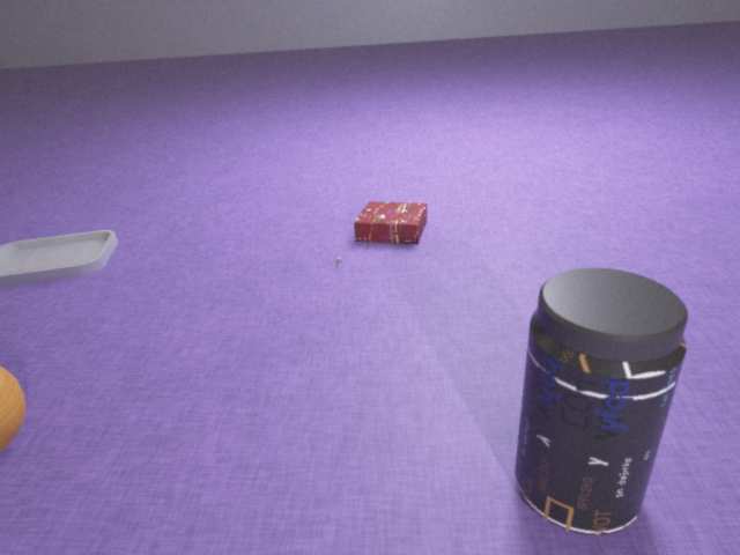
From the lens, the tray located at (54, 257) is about six hundred sixty-nine millimetres away.
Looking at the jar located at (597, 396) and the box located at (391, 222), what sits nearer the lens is the jar.
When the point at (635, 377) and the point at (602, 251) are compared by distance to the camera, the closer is the point at (635, 377).
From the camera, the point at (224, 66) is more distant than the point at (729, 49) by five hundred ninety-six millimetres.
